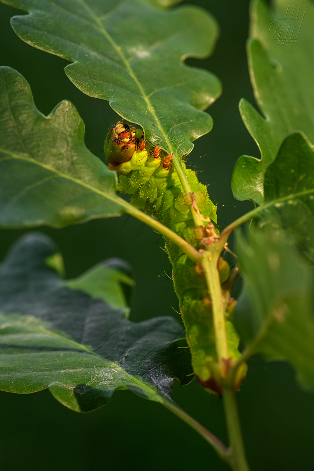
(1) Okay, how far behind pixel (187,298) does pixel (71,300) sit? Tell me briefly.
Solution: By about 0.08 meters.
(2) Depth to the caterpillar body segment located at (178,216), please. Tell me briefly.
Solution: Somewhere near 0.15 meters.
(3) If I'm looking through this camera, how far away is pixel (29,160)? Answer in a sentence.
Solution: That's 0.13 meters.
